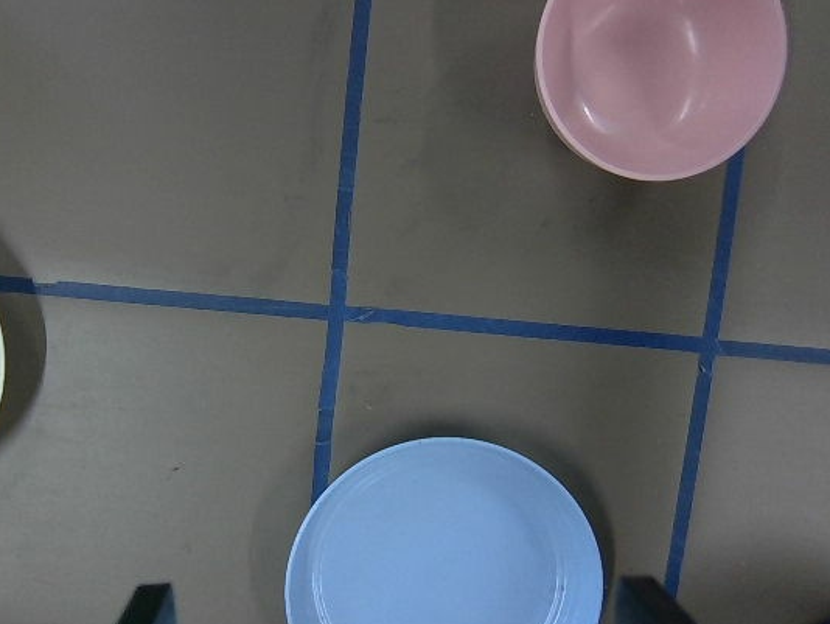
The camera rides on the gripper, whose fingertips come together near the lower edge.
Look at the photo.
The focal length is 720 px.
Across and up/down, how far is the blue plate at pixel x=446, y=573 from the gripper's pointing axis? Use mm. 59 mm to the right / 132 mm down
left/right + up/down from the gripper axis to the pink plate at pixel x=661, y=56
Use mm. 181 mm to the right / 193 mm up
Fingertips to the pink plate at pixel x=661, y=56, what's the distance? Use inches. 15.6 in
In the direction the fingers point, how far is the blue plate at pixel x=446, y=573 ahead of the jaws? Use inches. 11.9 in
